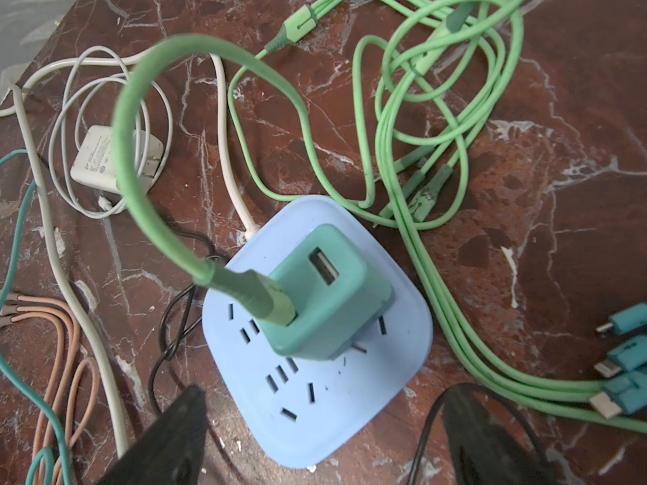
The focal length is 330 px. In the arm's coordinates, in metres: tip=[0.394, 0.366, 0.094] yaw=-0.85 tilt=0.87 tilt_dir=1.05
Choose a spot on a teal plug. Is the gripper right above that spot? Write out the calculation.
Teal plug: at (340, 294)
Going straight down, the gripper lands at: (360, 380)
Gap right in the picture ~ 0.007 m, ignoring height (the point only appears left of the landing spot because of the viewpoint)
Gap up in the picture ~ 0.027 m
Picture right, in the arm's axes = (cos(yaw), sin(yaw)) = (cos(-0.85), sin(-0.85)) = (0.660, -0.751)
Picture up, in the arm's axes = (-sin(yaw), cos(yaw)) = (0.751, 0.660)
Move = gap right * picture right + gap up * picture up = 0.007 * (0.660, -0.751) + 0.027 * (0.751, 0.660) = (0.025, 0.013) m
New position = tip + move = (0.394, 0.366) + (0.025, 0.013) = (0.419, 0.379) m
Length of the move = sqrt(0.025**2 + 0.013**2) = 0.028 m
Lined up (within 0.02 m)? 0.028 >= 0.02, so no
